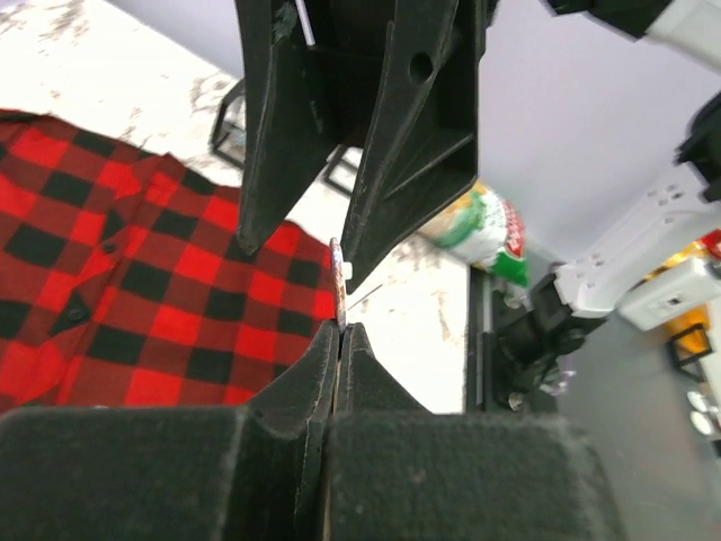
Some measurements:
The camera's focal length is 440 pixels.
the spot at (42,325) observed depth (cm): 35.3
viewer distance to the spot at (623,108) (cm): 67.0
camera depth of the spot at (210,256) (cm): 47.6
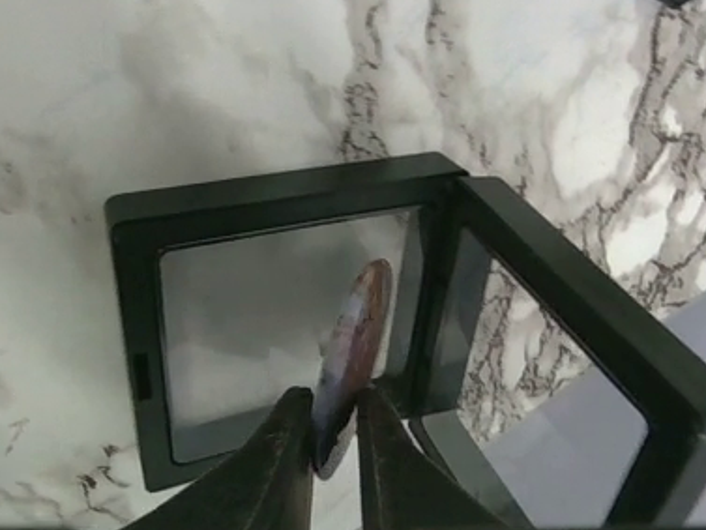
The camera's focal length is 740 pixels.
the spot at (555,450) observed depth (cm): 24.1
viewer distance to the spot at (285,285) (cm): 15.1
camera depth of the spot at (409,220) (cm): 15.2
